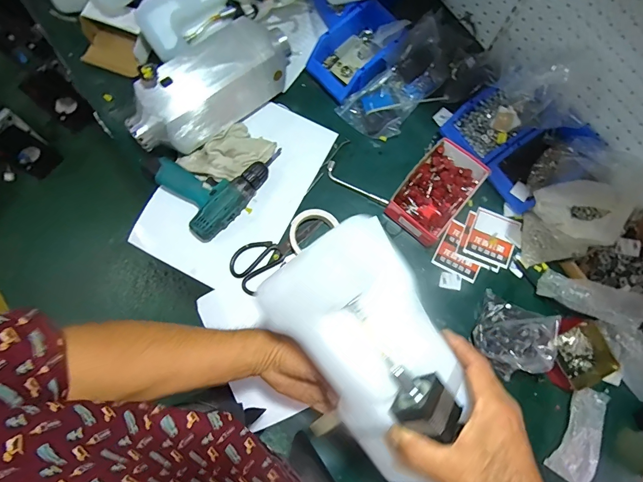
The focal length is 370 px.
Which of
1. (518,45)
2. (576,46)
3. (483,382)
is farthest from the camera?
(518,45)

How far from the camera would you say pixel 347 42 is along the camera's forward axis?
785mm

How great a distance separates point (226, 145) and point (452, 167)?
446 millimetres

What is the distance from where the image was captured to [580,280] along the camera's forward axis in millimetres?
659

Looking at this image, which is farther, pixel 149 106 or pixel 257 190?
pixel 257 190

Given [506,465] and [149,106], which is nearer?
[506,465]

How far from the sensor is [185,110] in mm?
679

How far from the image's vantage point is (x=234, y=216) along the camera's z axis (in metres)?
0.732

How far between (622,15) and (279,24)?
62.5 cm

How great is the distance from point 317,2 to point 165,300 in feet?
3.785

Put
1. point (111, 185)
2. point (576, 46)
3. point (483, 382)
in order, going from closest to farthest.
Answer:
point (483, 382) → point (576, 46) → point (111, 185)

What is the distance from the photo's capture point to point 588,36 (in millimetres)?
589

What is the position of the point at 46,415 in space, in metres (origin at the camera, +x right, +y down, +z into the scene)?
(-0.187, 0.119, 0.251)

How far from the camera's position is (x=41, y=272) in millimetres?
1435

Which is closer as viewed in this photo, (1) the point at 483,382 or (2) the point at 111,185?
(1) the point at 483,382

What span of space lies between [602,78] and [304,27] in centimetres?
58.6

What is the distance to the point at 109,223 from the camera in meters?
1.440

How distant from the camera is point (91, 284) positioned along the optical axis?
56.44 inches

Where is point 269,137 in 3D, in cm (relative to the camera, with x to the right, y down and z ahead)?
(-11.2, -22.2, 79.3)

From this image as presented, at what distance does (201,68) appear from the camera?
675 mm

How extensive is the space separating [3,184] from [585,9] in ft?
6.197

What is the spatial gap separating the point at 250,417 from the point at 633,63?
776 millimetres

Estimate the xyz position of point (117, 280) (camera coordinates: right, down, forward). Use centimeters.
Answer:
(-79.4, 15.3, 143.8)
